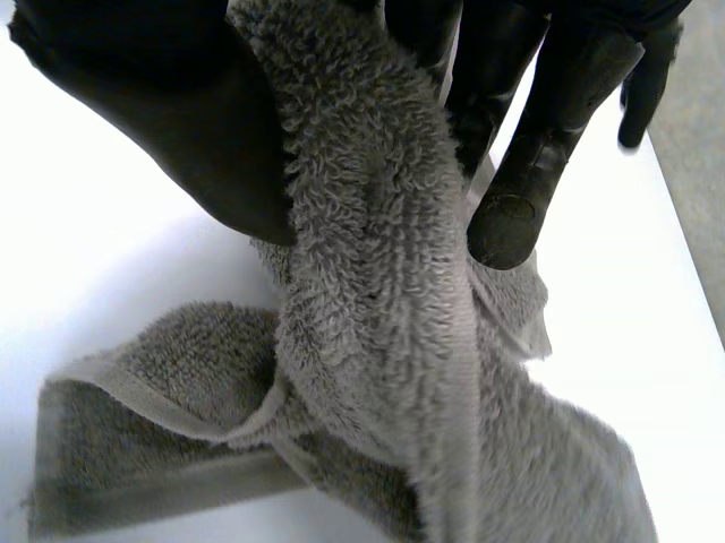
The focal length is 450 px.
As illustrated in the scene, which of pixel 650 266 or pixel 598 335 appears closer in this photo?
pixel 598 335

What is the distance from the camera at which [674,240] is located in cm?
64.0

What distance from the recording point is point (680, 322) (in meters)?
0.547

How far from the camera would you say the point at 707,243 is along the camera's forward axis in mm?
658

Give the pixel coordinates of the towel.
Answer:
(375,338)

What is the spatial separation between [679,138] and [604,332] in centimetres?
48.7

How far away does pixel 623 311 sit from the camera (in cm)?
46.8

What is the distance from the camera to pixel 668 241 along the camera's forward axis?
2.060 feet

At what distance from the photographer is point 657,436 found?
42.2 centimetres

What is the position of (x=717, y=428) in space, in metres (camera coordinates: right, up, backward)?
(0.412, -0.184, -0.507)

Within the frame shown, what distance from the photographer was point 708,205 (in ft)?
2.192

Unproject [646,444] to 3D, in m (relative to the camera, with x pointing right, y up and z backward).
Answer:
(0.265, -0.163, -0.408)

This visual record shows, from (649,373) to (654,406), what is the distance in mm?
34

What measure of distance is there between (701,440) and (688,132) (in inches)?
19.53

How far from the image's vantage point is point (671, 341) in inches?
20.20

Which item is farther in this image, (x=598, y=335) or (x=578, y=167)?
(x=578, y=167)

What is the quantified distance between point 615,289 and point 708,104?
1.478 ft
